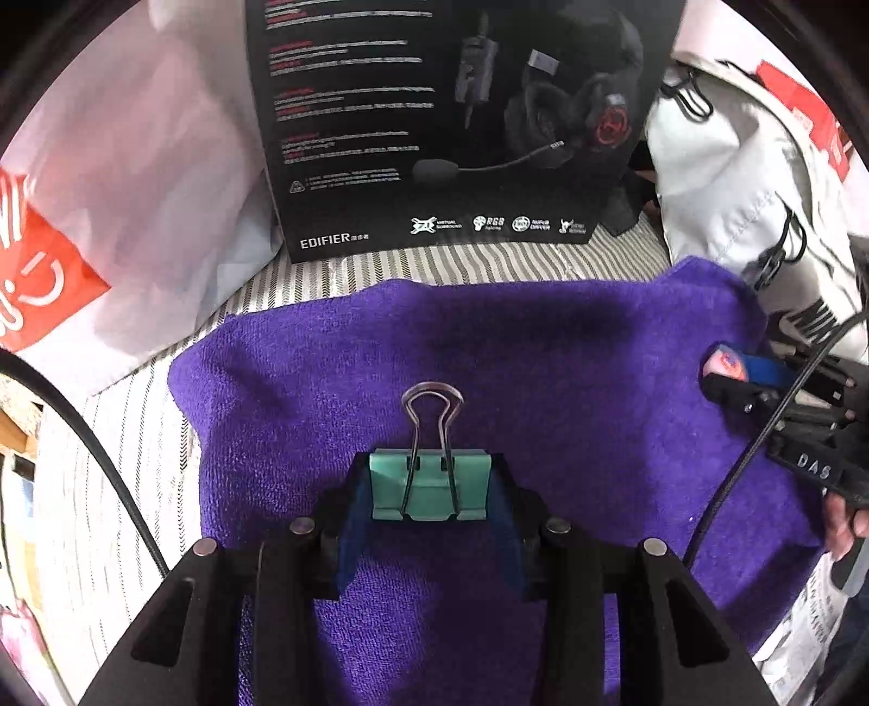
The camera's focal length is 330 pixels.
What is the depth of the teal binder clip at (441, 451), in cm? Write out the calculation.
Real span ~ 3.8 cm
Opposite edges: (374, 451), (484, 451)
Span in the image = 484 - 374 = 110 px
Depth = focal length * real span / span in the image = 330 * 3.8 / 110 = 11.4 cm
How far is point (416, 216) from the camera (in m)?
0.17
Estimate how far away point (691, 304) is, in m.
0.15
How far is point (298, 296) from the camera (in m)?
0.17
